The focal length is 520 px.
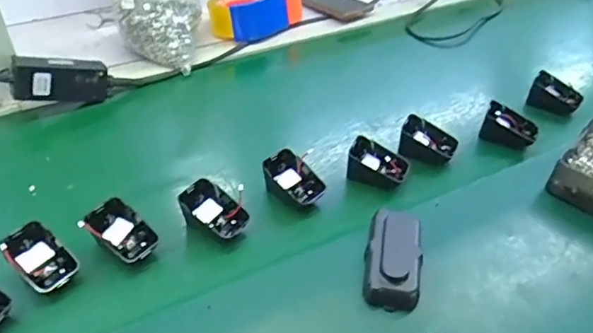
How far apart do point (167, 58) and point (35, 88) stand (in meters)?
0.194

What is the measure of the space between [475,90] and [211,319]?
0.521 meters

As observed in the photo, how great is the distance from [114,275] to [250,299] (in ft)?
0.440

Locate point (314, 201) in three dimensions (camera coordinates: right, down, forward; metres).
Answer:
(0.020, 0.040, 0.588)

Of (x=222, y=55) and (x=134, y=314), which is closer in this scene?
(x=134, y=314)

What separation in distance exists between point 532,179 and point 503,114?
10.1 cm

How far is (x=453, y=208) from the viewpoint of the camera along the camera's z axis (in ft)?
1.841

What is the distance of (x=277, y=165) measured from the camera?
57.8 cm

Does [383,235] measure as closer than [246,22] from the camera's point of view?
Yes

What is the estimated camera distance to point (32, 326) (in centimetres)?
45.6

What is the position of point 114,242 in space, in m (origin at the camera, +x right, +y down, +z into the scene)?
(-0.177, 0.074, 0.507)

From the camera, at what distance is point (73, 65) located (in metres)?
0.681

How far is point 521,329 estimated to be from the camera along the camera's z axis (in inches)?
18.59

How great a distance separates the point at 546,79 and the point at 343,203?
360 mm

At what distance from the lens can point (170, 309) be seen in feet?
1.550

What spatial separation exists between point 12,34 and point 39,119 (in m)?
0.272

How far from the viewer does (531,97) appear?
74.6cm

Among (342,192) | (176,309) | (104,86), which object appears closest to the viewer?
(176,309)

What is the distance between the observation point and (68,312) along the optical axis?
0.470 meters

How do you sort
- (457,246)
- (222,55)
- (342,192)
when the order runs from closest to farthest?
1. (457,246)
2. (342,192)
3. (222,55)

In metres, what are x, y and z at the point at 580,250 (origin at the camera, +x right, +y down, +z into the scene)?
(0.292, 0.087, 0.539)

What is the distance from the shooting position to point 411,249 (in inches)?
19.88

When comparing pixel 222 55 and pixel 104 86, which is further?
pixel 222 55
